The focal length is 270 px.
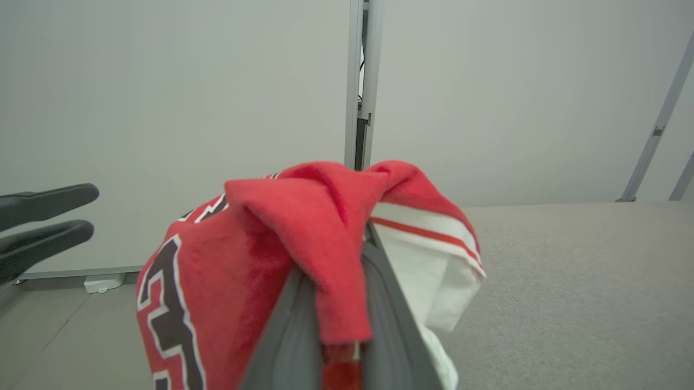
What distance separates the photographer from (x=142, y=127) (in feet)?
1.983

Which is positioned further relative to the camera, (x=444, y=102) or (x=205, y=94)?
(x=444, y=102)

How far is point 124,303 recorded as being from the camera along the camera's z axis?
72.1 centimetres

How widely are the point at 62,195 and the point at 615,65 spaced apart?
1212mm

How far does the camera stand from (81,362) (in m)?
0.558

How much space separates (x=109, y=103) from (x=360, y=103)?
577mm

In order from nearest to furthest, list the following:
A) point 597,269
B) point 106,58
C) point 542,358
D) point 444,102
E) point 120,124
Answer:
point 542,358 < point 597,269 < point 106,58 < point 120,124 < point 444,102

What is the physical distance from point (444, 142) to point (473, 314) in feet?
1.893

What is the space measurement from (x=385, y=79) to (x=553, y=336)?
23.60 inches

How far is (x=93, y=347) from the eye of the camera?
0.593 m

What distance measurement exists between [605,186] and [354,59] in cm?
107.0

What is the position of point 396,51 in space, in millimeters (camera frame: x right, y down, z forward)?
(126, -344, 637)

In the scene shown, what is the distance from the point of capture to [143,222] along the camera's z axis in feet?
2.288

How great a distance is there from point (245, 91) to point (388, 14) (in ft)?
1.227

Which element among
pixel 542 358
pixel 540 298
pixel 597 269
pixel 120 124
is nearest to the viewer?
pixel 542 358

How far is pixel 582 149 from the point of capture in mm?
868

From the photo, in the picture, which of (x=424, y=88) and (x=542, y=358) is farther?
(x=424, y=88)

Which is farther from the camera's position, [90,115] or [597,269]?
[90,115]

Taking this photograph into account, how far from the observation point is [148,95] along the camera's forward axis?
1.903 ft

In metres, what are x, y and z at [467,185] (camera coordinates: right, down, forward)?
(0.391, -0.026, 0.845)

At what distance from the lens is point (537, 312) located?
28.2 cm

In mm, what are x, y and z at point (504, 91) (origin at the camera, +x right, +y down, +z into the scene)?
(445, -286, 727)

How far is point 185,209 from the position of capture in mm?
703
